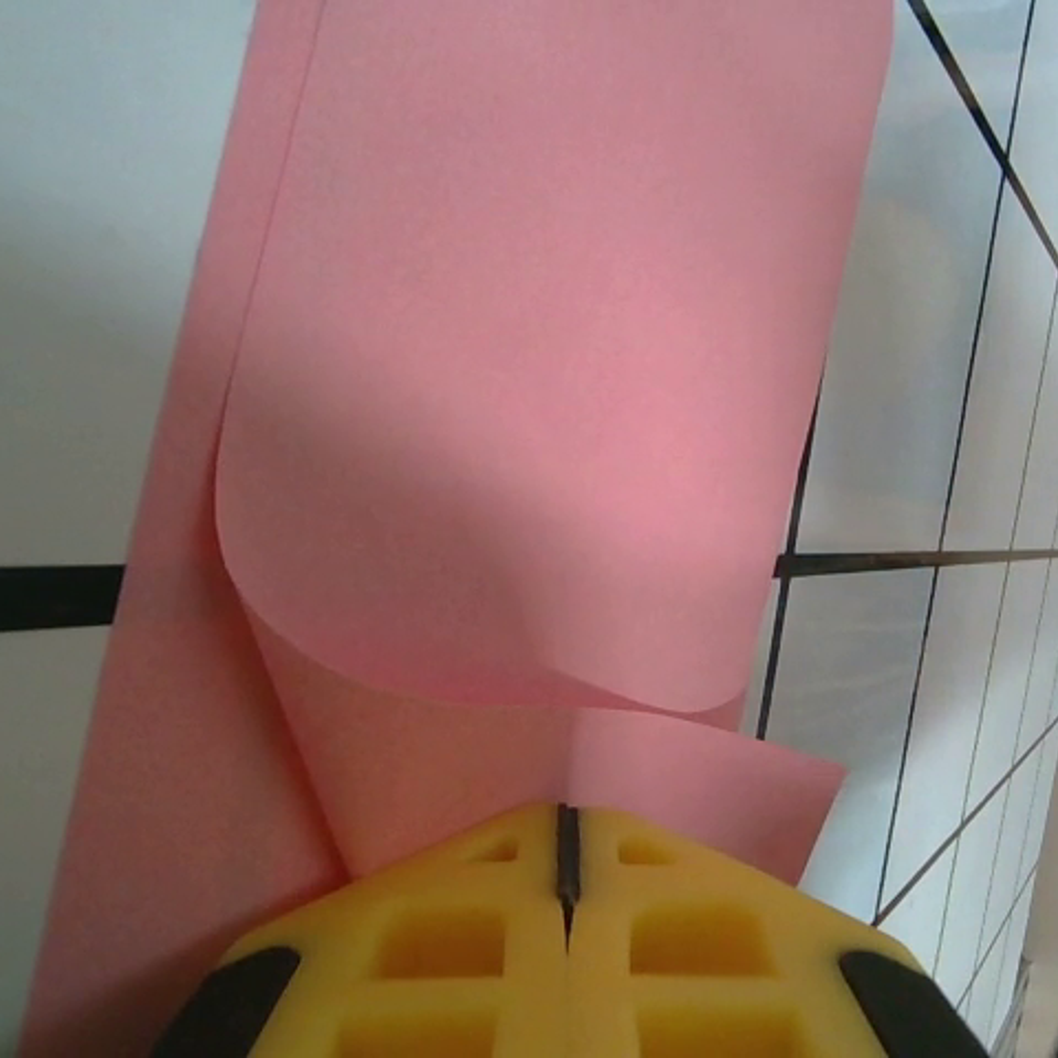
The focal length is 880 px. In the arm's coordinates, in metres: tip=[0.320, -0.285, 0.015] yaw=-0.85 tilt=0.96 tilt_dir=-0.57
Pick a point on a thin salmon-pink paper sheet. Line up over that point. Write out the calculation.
Thin salmon-pink paper sheet: pixel (494, 384)
Spot straight below the gripper: (524, 832)
Error right in the picture ≈ -0.004 m
Error up in the picture ≈ 0.050 m
Picture right, in the arm's axes = (cos(yaw), sin(yaw)) = (cos(-0.85), sin(-0.85)) = (0.660, -0.751)
Picture up, in the arm's axes = (-sin(yaw), cos(yaw)) = (0.751, 0.660)
Move = error right · picture right + error up · picture up = -0.004 · (0.660, -0.751) + 0.050 · (0.751, 0.660) = (0.035, 0.036) m
Target = tip + move = (0.320, -0.285) + (0.035, 0.036) = (0.355, -0.249) m
Length of the move = √(0.035² + 0.036²) = 0.050 m
Lined up before the move (within 0.02 m)? 0.050 ≥ 0.02, so no
